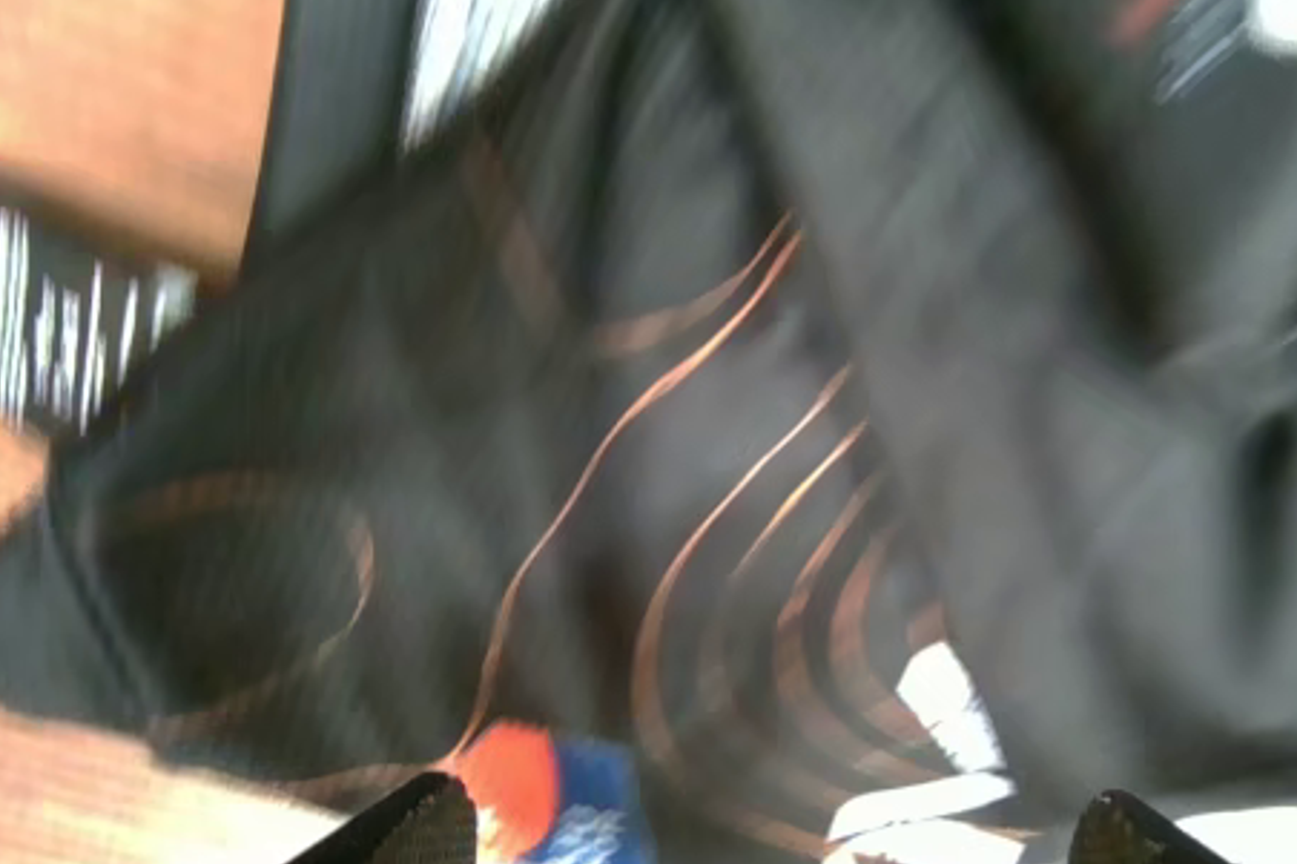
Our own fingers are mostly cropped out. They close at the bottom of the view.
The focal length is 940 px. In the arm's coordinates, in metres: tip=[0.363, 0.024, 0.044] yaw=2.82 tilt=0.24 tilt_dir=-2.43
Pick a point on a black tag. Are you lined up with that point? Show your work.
Black tag: pixel (61, 308)
Spot straight below the gripper: (731, 624)
Error right in the picture ≈ -0.089 m
Error up in the picture ≈ 0.049 m
Picture right, in the arm's axes = (cos(yaw), sin(yaw)) = (cos(2.82), sin(2.82)) = (-0.949, 0.316)
Picture up, in the arm's axes = (-sin(yaw), cos(yaw)) = (-0.316, -0.949)
Move = error right · picture right + error up · picture up = -0.089 · (-0.949, 0.316) + 0.049 · (-0.316, -0.949) = (0.069, -0.075) m
Goal = tip + move = (0.363, 0.024) + (0.069, -0.075) = (0.432, -0.051) m
Length of the move = √(0.069² + (-0.075)²) = 0.102 m
Lined up (within 0.02 m)? 0.102 ≥ 0.02, so no
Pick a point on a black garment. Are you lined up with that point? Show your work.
Black garment: pixel (1163, 397)
Spot straight below the gripper: (731, 624)
Error right in the picture ≈ 0.068 m
Error up in the picture ≈ 0.035 m
Picture right, in the arm's axes = (cos(yaw), sin(yaw)) = (cos(2.82), sin(2.82)) = (-0.949, 0.316)
Picture up, in the arm's axes = (-sin(yaw), cos(yaw)) = (-0.316, -0.949)
Move = error right · picture right + error up · picture up = 0.068 · (-0.949, 0.316) + 0.035 · (-0.316, -0.949) = (-0.076, -0.012) m
Goal = tip + move = (0.363, 0.024) + (-0.076, -0.012) = (0.287, 0.012) m
Length of the move = √((-0.076)² + (-0.012)²) = 0.077 m
Lined up (within 0.02 m)? 0.077 ≥ 0.02, so no
